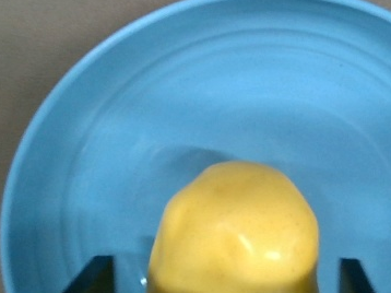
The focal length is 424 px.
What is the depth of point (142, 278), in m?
0.172
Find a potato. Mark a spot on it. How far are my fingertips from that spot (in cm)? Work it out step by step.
Where the fingertips would meet: at (230, 271), depth ≈ 16.4 cm
Potato: at (234, 275), depth ≈ 12.9 cm
Ahead = object depth - fingertip depth = 12.9 - 16.4 = -3.5 cm
Right of the fingertips ≈ 0.3 cm
Down from the fingertips ≈ -1.2 cm
Total distance = sqrt(ahead^2 + right^2 + down^2) = sqrt((-3.5)^2 + 0.3^2 + (-1.2)^2) = 3.7 cm
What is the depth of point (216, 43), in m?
0.153
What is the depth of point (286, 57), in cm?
15.9
